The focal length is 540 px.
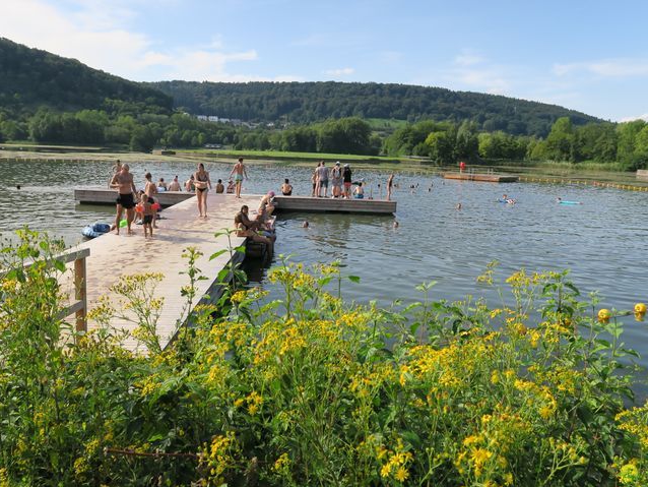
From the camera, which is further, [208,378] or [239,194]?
[239,194]

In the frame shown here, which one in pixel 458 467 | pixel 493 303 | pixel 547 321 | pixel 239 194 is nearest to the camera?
pixel 458 467

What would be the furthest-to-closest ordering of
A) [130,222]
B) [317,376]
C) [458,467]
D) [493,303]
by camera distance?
1. [130,222]
2. [493,303]
3. [317,376]
4. [458,467]

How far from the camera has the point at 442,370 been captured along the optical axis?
271cm

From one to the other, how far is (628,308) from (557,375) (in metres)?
10.6

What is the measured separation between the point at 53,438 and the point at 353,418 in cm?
151

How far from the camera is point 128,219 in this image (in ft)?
45.2

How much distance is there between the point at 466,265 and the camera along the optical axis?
15.2 meters

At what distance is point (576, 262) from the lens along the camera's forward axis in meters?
16.4

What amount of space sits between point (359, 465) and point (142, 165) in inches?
2377

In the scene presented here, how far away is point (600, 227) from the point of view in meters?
24.4

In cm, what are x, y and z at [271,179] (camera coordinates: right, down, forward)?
(-452, -553, 4635)

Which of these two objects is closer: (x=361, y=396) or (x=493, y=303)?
(x=361, y=396)

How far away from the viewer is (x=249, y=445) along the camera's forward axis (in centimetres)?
280

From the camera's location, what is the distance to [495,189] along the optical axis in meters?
42.9

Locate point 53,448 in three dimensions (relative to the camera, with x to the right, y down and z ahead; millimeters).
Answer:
(-1340, 1016, 2655)

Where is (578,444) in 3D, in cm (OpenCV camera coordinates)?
(110, 87, 233)

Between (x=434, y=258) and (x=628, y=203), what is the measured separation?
86.7 feet

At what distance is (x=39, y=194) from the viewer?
2753 centimetres

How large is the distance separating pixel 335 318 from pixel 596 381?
65.0 inches

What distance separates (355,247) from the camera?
1737 cm

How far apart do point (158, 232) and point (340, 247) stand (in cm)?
582
